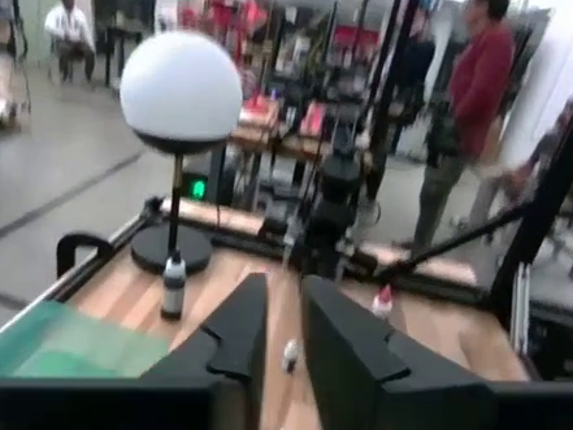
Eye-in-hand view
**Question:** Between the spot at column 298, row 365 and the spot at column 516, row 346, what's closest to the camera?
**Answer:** spot at column 298, row 365

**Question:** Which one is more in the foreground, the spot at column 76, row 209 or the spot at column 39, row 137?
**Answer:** spot at column 76, row 209

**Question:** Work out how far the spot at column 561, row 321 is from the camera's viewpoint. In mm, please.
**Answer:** 862

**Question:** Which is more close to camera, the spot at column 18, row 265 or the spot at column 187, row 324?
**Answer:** spot at column 187, row 324

